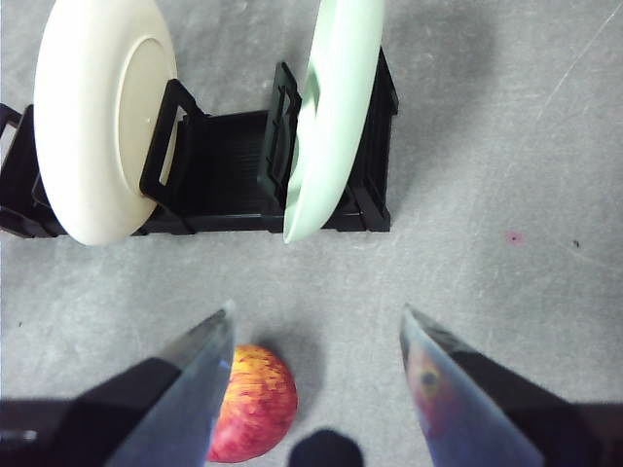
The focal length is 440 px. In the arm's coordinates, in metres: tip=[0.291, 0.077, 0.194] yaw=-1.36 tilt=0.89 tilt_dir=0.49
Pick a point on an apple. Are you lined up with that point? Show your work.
Apple: at (258, 409)
Going straight down, the gripper lands at: (406, 392)
Gap right in the picture ≈ -0.080 m
Gap up in the picture ≈ -0.014 m
Picture right, in the arm's axes = (cos(yaw), sin(yaw)) = (cos(-1.36), sin(-1.36)) = (0.209, -0.978)
Picture up, in the arm's axes = (-sin(yaw), cos(yaw)) = (0.978, 0.209)
Move = gap right × picture right + gap up × picture up = -0.080 × (0.209, -0.978) + (-0.014) × (0.978, 0.209) = (-0.030, 0.075) m
Target = tip + move = (0.291, 0.077) + (-0.030, 0.075) = (0.261, 0.152) m
Distance to move = √((-0.030)² + 0.075²) = 0.081 m
Lined up (within 0.02 m)? 0.081 ≥ 0.02, so no
